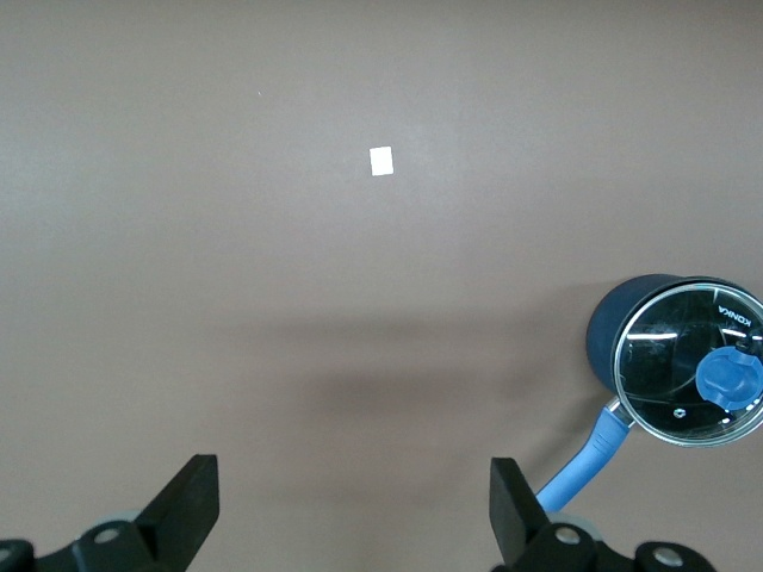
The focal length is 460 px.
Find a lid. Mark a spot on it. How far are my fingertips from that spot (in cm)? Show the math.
Where the fingertips would meet: pixel (356, 465), depth ≈ 16.4 cm
Lid: pixel (687, 354), depth ≈ 46.0 cm
Forward = object depth − fingertip depth = 46.0 − 16.4 = 29.6 cm
Right of the fingertips ≈ 31.3 cm
Down from the fingertips ≈ 0.1 cm
Distance = √(forward² + right² + down²) = √(29.6² + 31.3² + 0.1²) = 43.1 cm
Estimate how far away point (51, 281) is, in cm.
56.3
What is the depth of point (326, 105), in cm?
52.6
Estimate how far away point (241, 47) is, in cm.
52.0
